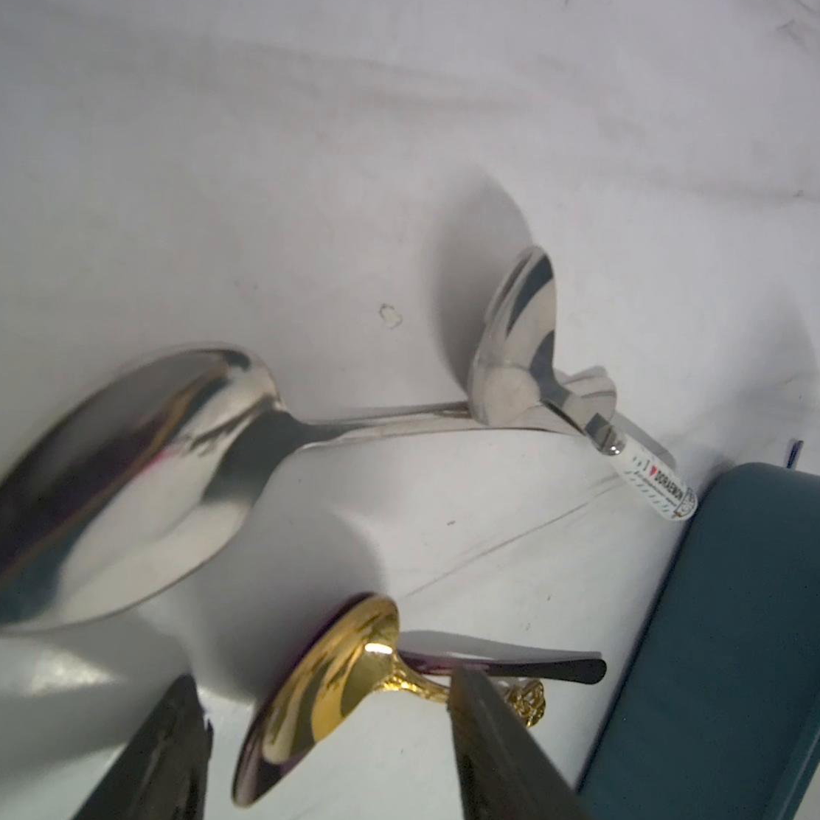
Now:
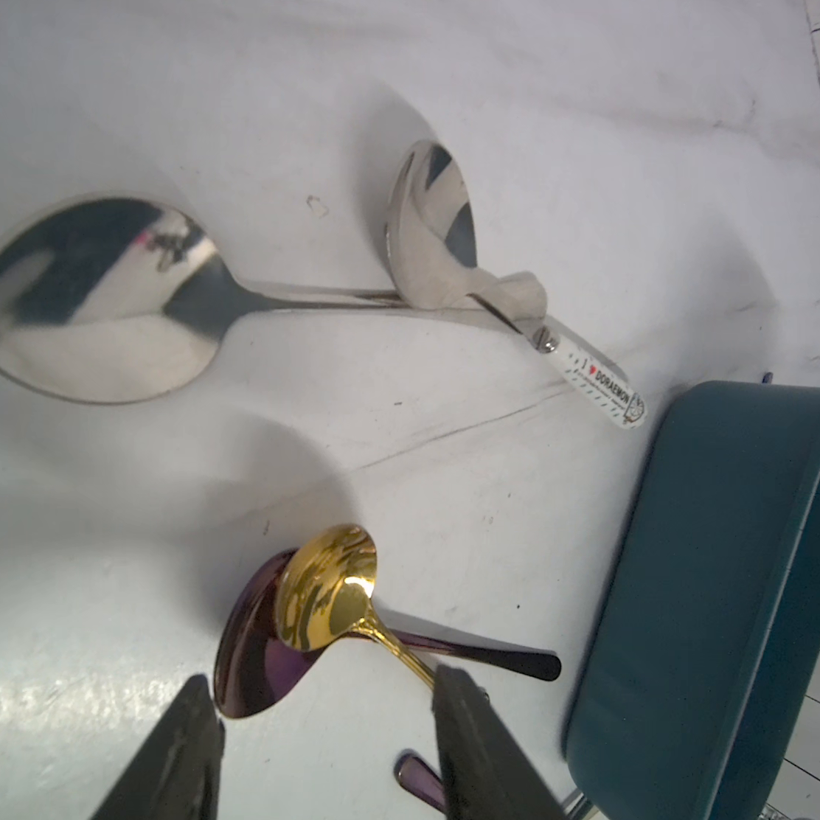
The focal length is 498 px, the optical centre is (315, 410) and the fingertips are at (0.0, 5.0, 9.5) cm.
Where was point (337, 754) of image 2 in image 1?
out of view
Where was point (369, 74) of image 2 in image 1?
[464, 157]
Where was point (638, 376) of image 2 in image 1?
[686, 458]
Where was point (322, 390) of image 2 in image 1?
[374, 520]
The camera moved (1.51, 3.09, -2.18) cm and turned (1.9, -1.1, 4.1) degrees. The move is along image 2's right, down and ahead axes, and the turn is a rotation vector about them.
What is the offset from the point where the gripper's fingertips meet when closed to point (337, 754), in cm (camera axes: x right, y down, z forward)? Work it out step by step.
Same point in image 1: out of view, so can't triangulate
Depth ≈ 17.0 cm
Right of the camera ≈ 0.7 cm
Down from the camera ≈ 11.0 cm
Offset = (right, down, depth) - fingertips = (0.7, 11.0, 17.0) - (0.0, 5.0, 9.5) = (0.7, 6.0, 7.5) cm
Is that point where the fingertips would close? no
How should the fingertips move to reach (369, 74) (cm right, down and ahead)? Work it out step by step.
Same point in image 1: (464, 157)
Lens distortion: small, but non-square pixels can throw off triangulation
Depth ≈ 12.0 cm
Right of the camera ≈ 1.3 cm
Down from the camera ≈ -7.6 cm
Offset = (right, down, depth) - fingertips = (1.3, -7.6, 12.0) - (0.0, 5.0, 9.5) = (1.3, -12.6, 2.5) cm
Is that point where the fingertips would close? no
